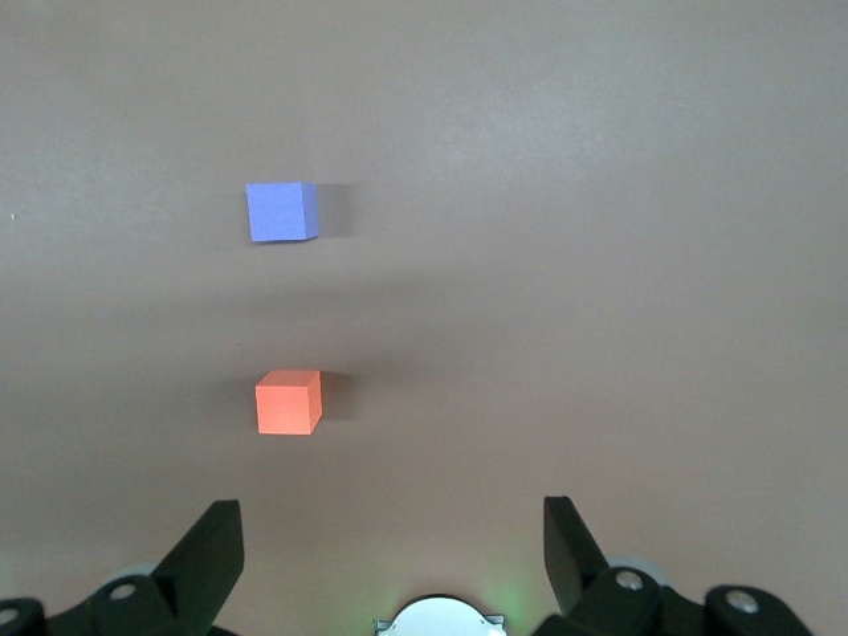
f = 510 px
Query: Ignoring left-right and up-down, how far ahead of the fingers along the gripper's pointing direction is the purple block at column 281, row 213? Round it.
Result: 16 inches
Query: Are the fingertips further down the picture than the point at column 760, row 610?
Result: no
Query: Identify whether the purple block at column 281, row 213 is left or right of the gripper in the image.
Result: left
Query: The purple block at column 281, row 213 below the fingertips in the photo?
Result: no
